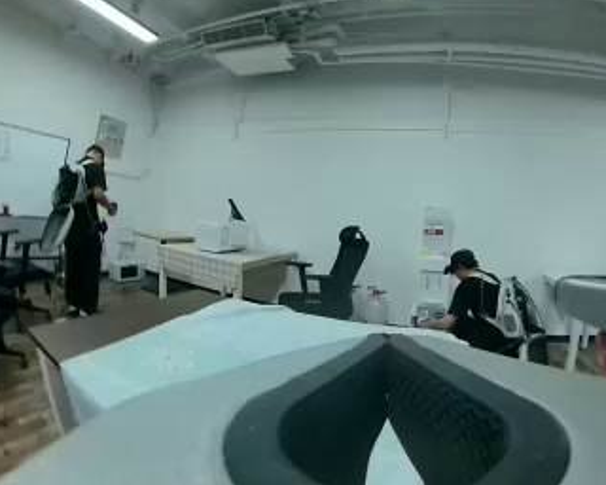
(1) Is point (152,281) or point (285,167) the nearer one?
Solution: point (285,167)
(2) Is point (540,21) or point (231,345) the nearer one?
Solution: point (231,345)
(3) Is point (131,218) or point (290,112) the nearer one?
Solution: point (290,112)
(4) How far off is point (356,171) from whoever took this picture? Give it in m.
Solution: 2.94
